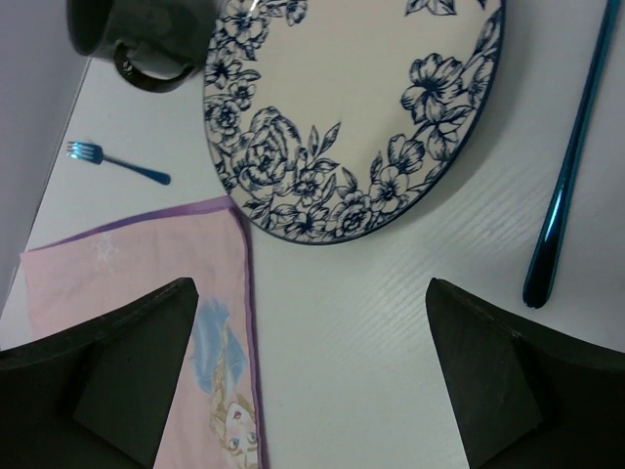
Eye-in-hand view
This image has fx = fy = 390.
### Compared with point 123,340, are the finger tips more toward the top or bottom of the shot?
top

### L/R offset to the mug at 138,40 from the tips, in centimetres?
left by 12.7

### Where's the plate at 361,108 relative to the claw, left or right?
right

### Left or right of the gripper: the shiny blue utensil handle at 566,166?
right

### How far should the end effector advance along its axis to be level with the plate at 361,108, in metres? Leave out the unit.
0.127

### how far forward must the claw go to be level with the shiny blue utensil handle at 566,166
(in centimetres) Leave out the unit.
5.4

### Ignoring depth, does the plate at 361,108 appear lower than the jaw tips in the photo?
no

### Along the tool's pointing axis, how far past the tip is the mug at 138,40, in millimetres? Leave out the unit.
207

